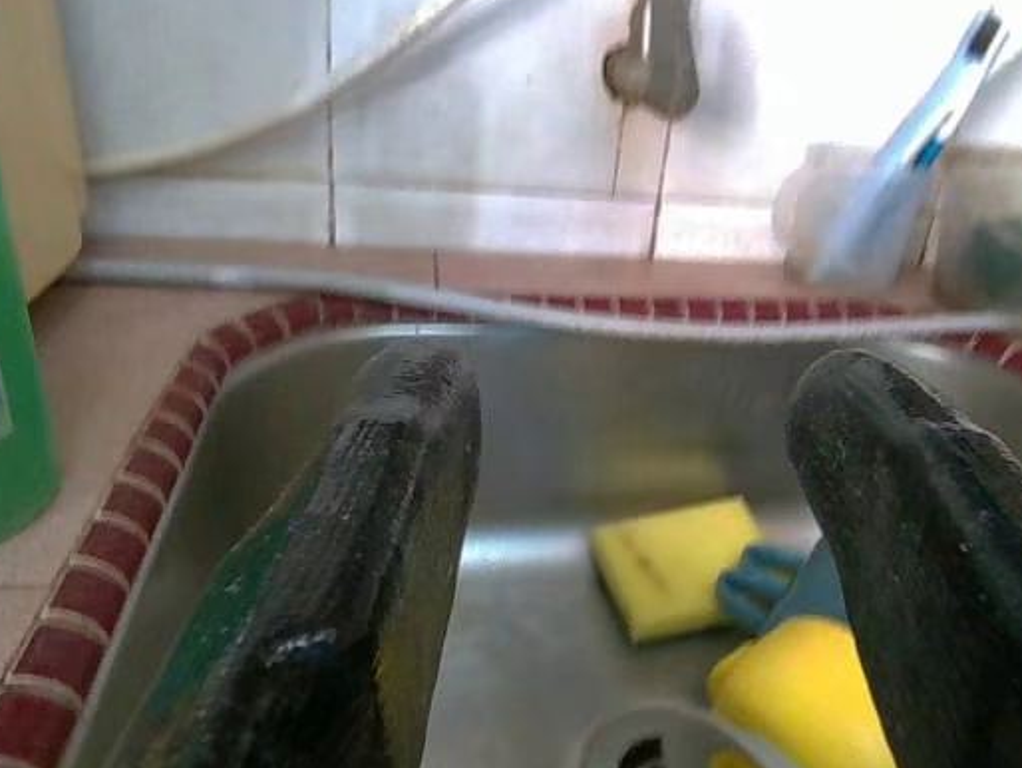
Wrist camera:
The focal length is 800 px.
Camera distance of the yellow sponge near [661, 562], in mm?
About 439 mm.
Not the length, the width: how wide is the yellow sponge near [661, 562], in mm?
Around 74 mm, I'd say.
